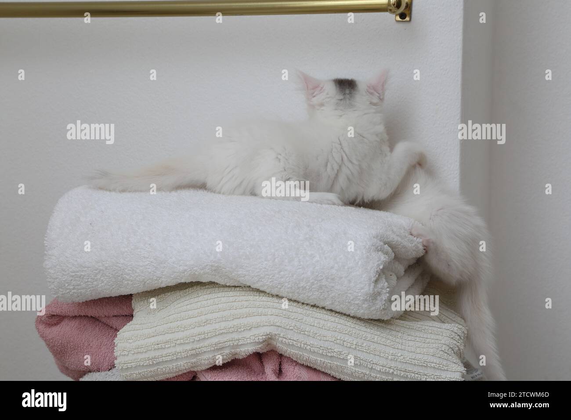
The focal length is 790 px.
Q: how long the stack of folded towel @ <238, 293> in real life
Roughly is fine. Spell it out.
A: forty-two centimetres
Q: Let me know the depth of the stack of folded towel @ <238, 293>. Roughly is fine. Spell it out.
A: eighty centimetres
